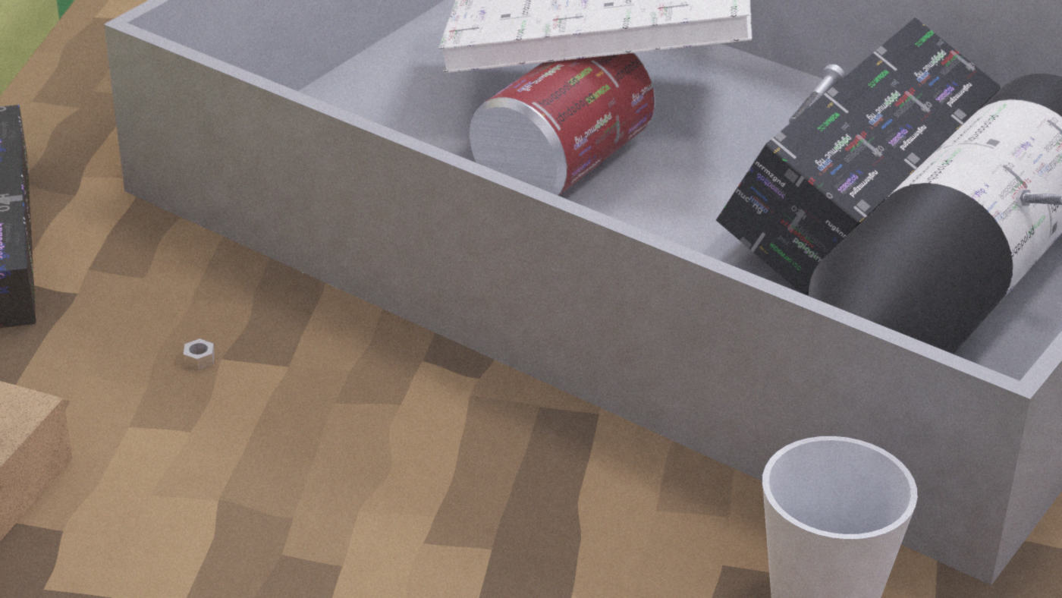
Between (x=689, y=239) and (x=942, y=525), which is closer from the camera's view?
(x=942, y=525)

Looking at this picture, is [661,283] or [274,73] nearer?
[661,283]

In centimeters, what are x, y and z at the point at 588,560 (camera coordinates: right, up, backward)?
(2.9, -13.2, -101.7)

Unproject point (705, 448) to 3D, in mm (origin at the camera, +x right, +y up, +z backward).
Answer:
(94, -80, -1081)

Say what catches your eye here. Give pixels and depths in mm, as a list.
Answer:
- nut (199,354): 1133 mm
- can (563,119): 1233 mm

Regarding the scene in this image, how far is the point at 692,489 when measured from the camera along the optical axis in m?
1.06

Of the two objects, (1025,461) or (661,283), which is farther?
(661,283)

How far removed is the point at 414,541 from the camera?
102.6 centimetres

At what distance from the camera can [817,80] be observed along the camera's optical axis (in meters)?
1.40

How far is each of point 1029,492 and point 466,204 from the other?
1.097 ft

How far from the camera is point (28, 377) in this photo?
112.8cm

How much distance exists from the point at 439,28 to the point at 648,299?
1.530ft

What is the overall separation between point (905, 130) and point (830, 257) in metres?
0.15

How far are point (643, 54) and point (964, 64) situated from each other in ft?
0.82

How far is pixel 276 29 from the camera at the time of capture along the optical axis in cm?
133.6

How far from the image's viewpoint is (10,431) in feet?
3.36

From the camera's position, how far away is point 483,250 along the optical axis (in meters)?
1.11

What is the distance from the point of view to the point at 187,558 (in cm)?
101.3
